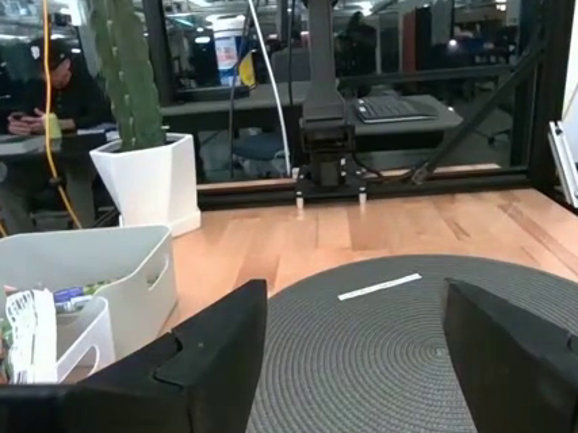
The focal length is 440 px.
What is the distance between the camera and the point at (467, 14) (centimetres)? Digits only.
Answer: 262.9
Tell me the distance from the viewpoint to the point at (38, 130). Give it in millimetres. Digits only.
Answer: 2405
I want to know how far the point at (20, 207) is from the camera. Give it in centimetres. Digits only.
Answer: 276.9
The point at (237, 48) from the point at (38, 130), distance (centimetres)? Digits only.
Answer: 154.8
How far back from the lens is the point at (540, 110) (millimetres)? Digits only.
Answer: 680
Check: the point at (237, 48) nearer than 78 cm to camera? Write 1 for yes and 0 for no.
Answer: 0
